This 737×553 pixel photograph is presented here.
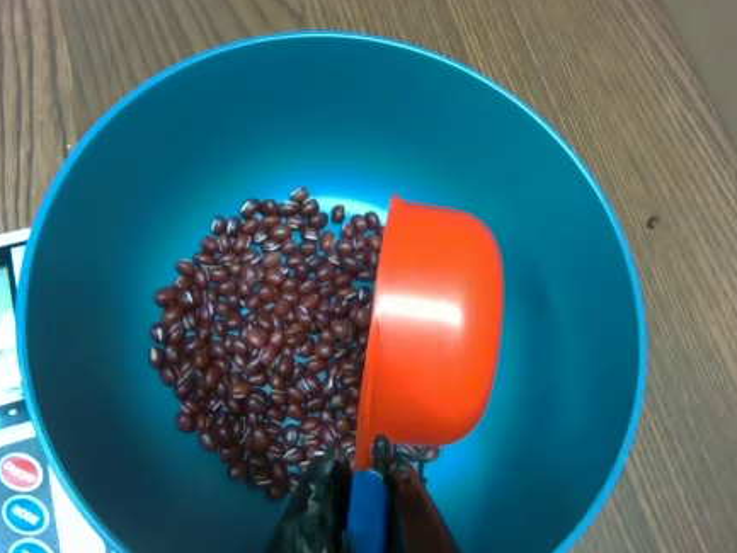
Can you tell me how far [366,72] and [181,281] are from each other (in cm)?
9.6

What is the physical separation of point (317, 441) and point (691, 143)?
11.80 inches

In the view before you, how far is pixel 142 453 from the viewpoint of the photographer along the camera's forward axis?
158mm

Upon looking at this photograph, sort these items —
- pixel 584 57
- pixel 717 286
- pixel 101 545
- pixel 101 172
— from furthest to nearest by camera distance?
pixel 584 57, pixel 717 286, pixel 101 545, pixel 101 172

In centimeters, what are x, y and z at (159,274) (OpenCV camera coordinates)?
(-7.2, -0.1, 19.1)

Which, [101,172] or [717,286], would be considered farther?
[717,286]

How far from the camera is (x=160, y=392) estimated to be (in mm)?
179

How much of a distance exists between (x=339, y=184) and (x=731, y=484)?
237mm

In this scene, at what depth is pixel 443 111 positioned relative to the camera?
0.191m

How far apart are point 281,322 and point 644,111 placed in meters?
0.273

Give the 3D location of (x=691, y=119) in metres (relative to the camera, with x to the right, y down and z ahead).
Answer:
(0.205, -0.099, 0.346)

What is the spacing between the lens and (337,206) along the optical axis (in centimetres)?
22.2

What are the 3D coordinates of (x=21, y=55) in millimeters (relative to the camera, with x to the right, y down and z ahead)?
(-165, -105, 265)

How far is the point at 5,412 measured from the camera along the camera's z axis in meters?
0.195

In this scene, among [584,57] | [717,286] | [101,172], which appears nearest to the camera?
[101,172]

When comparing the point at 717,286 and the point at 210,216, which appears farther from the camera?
the point at 717,286

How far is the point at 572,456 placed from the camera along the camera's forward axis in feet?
0.509

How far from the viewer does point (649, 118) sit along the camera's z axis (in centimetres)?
33.8

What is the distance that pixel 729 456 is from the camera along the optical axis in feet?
0.877

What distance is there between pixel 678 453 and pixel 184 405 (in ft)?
0.754

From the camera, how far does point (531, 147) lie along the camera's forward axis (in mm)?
181

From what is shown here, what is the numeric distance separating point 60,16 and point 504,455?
29.0cm

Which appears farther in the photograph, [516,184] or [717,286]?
[717,286]
